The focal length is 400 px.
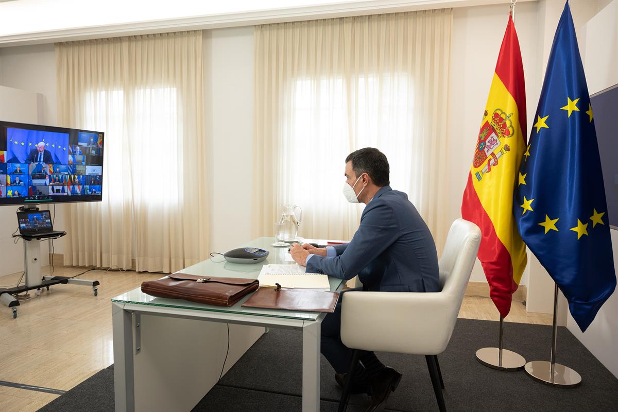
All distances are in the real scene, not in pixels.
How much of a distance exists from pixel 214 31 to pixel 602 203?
400 centimetres

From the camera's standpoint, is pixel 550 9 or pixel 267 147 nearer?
pixel 550 9

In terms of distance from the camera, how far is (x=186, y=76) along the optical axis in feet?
14.6

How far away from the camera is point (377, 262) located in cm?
195

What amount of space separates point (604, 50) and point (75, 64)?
207 inches

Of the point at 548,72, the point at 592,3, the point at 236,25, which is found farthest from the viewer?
the point at 236,25

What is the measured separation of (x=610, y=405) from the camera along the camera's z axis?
6.80 feet

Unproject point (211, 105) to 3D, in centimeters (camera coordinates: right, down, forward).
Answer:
(-111, -114, 452)

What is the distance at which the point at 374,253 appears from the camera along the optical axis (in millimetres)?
1804

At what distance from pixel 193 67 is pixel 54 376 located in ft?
10.8

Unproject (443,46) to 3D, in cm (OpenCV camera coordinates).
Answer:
(129, -153, 383)

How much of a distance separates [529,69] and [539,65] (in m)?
0.20

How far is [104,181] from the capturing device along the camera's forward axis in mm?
4797

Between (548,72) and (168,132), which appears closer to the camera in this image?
(548,72)

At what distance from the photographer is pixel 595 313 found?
7.11 feet

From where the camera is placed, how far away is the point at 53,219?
5066 millimetres

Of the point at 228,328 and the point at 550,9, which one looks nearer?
the point at 228,328

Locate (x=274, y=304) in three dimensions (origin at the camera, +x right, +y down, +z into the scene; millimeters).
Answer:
(-122, 351, 1418)

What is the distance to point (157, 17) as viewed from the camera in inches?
178

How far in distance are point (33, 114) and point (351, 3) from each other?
398cm

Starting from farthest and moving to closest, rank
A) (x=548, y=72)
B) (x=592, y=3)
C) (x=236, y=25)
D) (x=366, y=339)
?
1. (x=236, y=25)
2. (x=592, y=3)
3. (x=548, y=72)
4. (x=366, y=339)

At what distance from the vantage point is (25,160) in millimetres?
3598

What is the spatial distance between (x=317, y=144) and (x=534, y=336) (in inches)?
100
